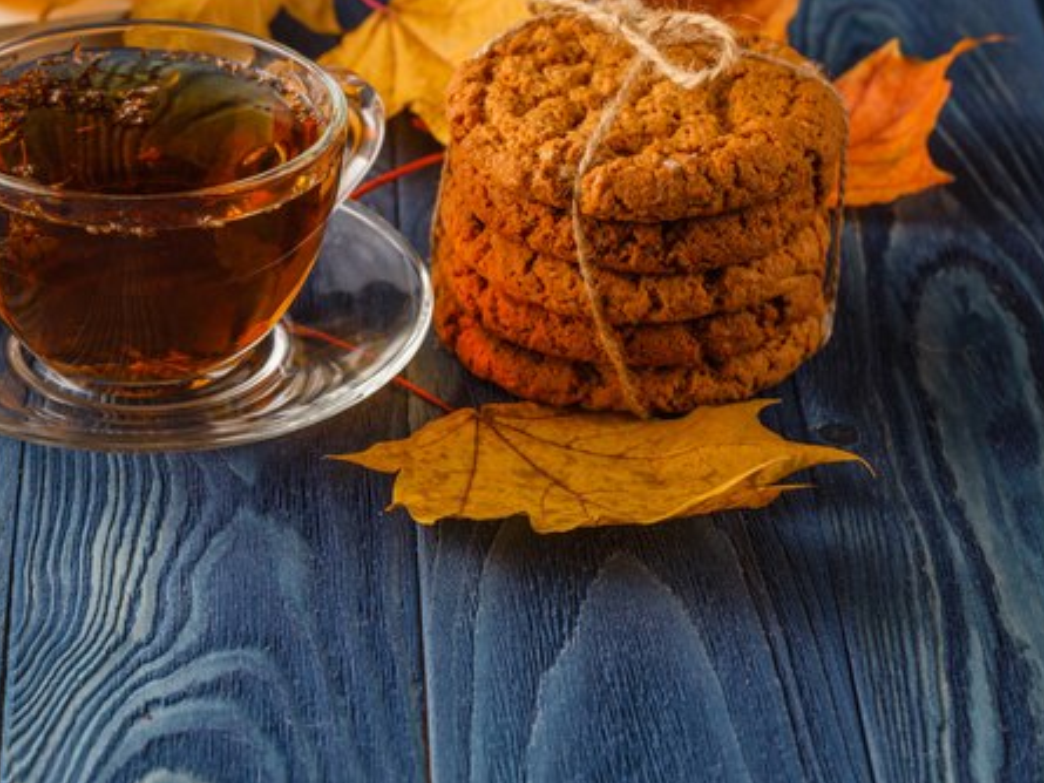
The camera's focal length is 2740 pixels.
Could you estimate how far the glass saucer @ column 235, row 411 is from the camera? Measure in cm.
That's 65.5 cm.
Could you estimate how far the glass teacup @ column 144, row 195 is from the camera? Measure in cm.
That's 63.4 cm.
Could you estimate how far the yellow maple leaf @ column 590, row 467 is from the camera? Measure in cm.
That's 64.0 cm.
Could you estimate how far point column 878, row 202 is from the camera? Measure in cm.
That's 75.9 cm.
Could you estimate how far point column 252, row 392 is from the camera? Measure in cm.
That's 66.5 cm.
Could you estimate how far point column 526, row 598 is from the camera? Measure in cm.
That's 61.9 cm.
